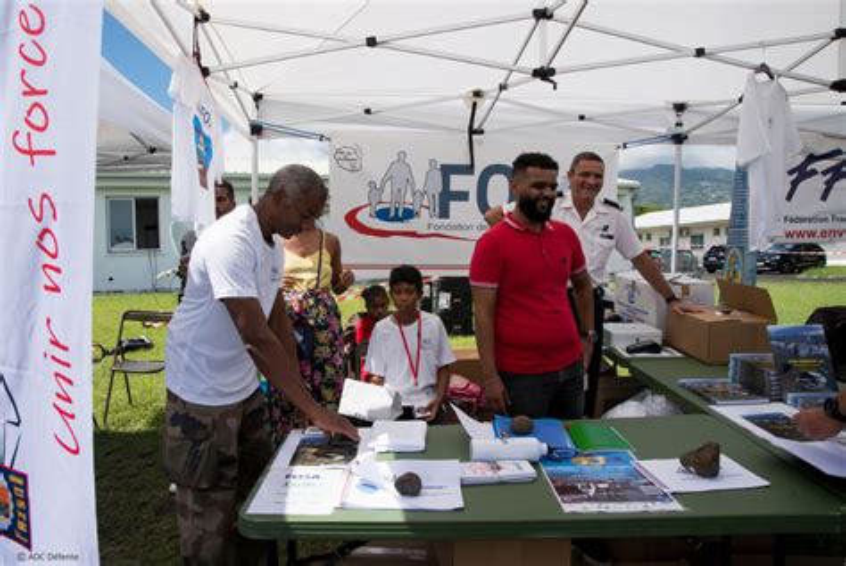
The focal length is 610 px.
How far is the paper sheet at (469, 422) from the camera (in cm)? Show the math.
Opposite edges: (450, 407), (493, 429)
Real span ≈ 14.4 cm
Span in pixels = sqrt((493 - 450)^2 + (429 - 407)^2) = 48 px
Distance from the camera = focal length * real span / span in pixels = 610 * 14.4 / 48 = 183.0 cm
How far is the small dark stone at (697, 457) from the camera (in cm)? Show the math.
Opposite edges: (679, 459), (720, 459)
Real span ≈ 10.2 cm
Span in pixels = 720 - 679 = 41 px
Distance from the camera = focal length * real span / span in pixels = 610 * 10.2 / 41 = 151.8 cm
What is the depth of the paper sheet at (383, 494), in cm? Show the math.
Opposite edges: (345, 485), (461, 485)
Real span ≈ 28.1 cm
Span in pixels = 461 - 345 = 116 px
Distance from the camera = focal length * real span / span in pixels = 610 * 28.1 / 116 = 147.8 cm
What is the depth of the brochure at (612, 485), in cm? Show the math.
Opposite edges: (540, 464), (683, 509)
Real span ≈ 36.3 cm
Span in pixels = sqrt((683 - 540)^2 + (509 - 464)^2) = 150 px
Distance from the camera = focal length * real span / span in pixels = 610 * 36.3 / 150 = 147.6 cm
